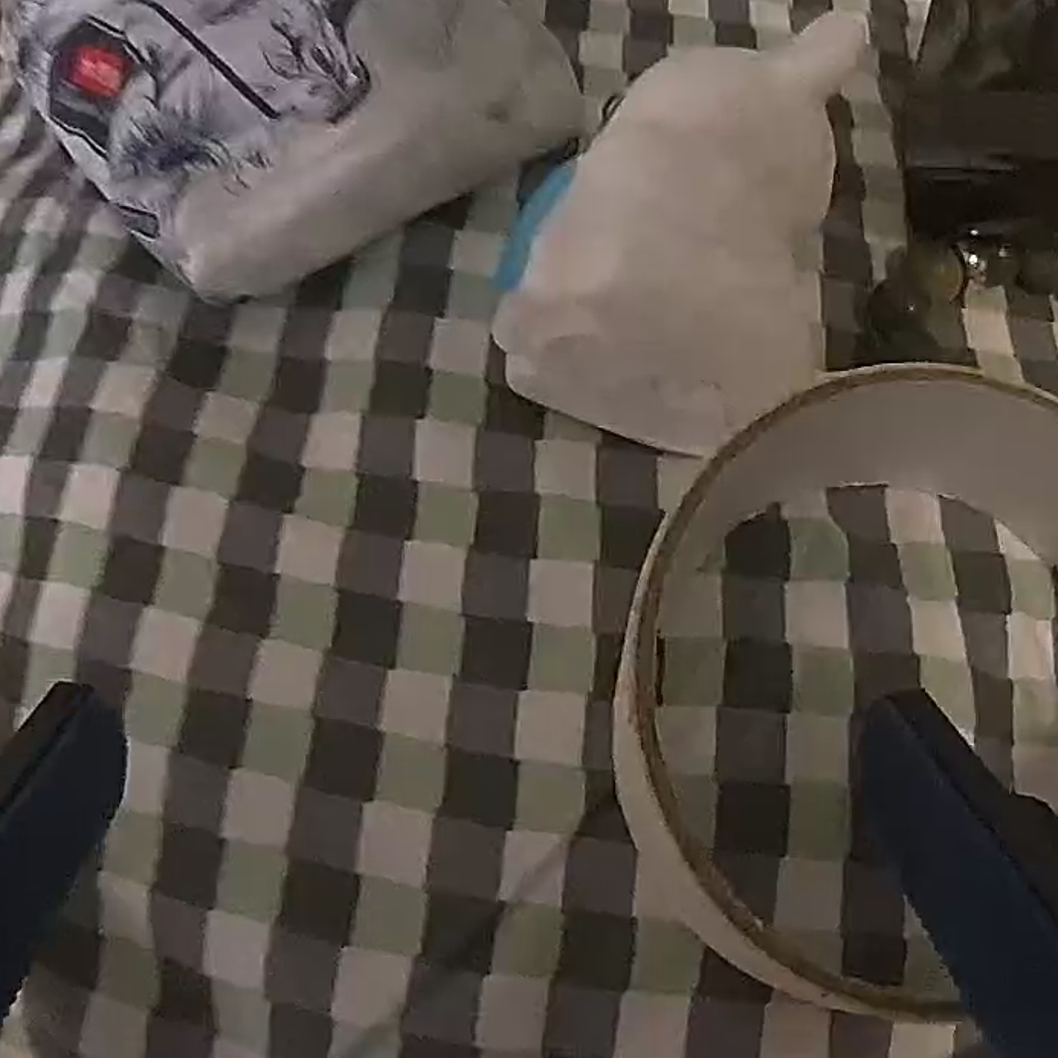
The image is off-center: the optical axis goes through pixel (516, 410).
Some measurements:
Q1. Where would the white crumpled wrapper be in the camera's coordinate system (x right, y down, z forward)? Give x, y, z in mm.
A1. (26, -22, 117)

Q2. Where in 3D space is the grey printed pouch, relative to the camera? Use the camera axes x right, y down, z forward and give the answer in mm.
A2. (-35, -63, 147)

